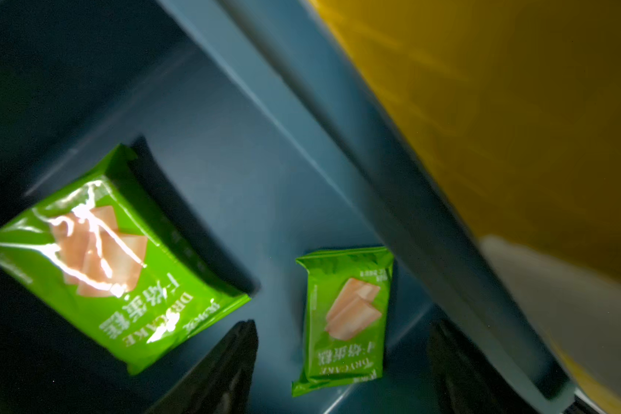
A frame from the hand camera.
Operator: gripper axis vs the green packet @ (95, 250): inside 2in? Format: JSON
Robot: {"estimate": false}
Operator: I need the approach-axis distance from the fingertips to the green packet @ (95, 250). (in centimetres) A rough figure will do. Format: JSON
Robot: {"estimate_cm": 4}
